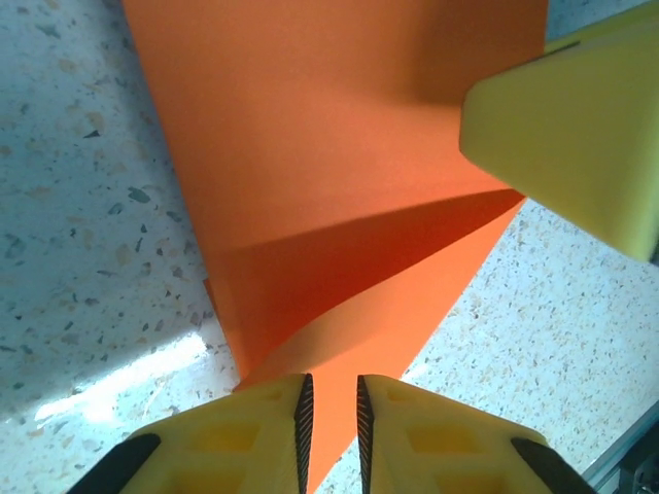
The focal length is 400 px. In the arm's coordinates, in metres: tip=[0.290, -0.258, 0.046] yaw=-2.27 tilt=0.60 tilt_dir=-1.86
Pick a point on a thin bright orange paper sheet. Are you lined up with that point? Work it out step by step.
Thin bright orange paper sheet: at (340, 154)
Going straight down, the gripper lands at: (292, 352)
Error right in the image ~ 0.012 m
Error up in the image ~ 0.054 m
Image right, in the arm's axes = (cos(yaw), sin(yaw)) = (cos(-2.27), sin(-2.27)) = (-0.644, -0.765)
Image up, in the arm's axes = (-sin(yaw), cos(yaw)) = (0.765, -0.644)
Move = error right * image right + error up * image up = 0.012 * (-0.644, -0.765) + 0.054 * (0.765, -0.644) = (0.034, -0.044) m
New position = tip + move = (0.290, -0.258) + (0.034, -0.044) = (0.324, -0.302) m
Length of the move = sqrt(0.034**2 + (-0.044)**2) = 0.056 m
Lined up (within 0.02 m)? 0.056 >= 0.02, so no
